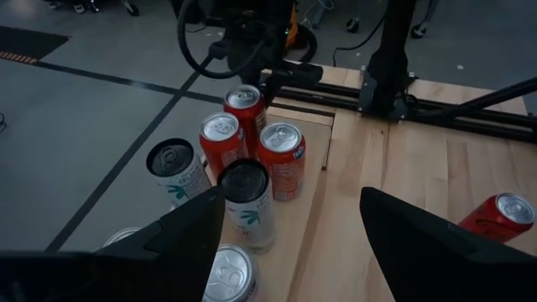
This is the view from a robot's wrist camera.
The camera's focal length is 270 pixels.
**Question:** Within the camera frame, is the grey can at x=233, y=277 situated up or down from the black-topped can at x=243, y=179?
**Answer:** Down.

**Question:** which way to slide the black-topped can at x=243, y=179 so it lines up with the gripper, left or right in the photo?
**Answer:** Right.

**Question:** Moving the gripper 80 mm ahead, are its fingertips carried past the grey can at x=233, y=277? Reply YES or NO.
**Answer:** NO.

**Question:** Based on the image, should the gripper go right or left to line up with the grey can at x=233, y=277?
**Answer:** Left.

